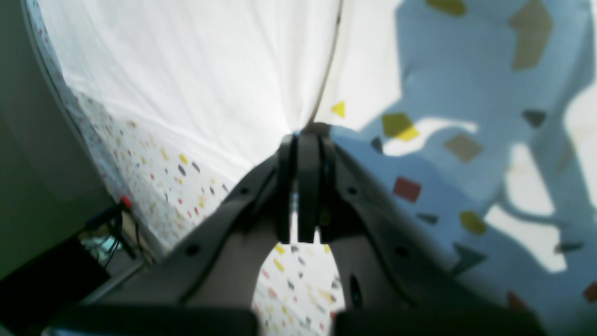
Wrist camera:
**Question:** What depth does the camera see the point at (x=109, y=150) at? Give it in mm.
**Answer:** Around 450mm.

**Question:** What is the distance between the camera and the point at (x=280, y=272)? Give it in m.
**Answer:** The depth is 0.216m.

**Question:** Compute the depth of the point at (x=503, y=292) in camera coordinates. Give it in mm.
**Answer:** Close to 90mm.

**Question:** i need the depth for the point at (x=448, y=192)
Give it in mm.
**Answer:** 86mm, roughly.

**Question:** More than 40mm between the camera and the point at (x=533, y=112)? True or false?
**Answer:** true

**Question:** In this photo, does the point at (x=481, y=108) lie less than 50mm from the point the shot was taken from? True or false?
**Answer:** false

